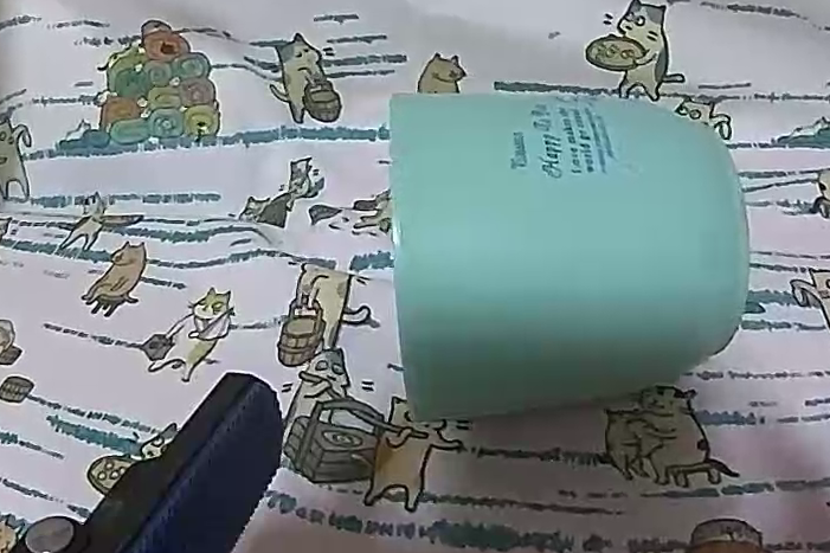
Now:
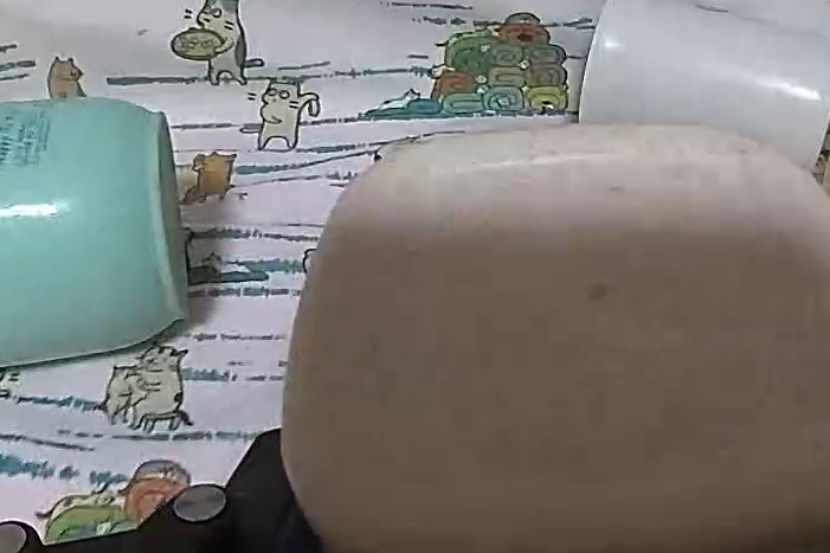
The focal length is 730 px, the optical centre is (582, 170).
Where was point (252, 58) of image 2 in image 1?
[673, 73]
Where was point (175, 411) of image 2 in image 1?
[707, 461]
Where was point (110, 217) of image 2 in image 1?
[701, 240]
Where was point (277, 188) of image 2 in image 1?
hidden
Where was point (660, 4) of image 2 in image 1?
out of view
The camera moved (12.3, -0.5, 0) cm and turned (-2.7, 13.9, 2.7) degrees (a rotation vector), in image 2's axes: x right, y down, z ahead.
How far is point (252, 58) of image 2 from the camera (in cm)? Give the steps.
Match in image 1: (673, 73)
Lens distortion: too large to triangulate
Depth ≈ 33.6 cm
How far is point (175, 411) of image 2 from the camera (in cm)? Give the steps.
Match in image 1: (707, 461)
Lens distortion: too large to triangulate
Depth ≈ 20.0 cm
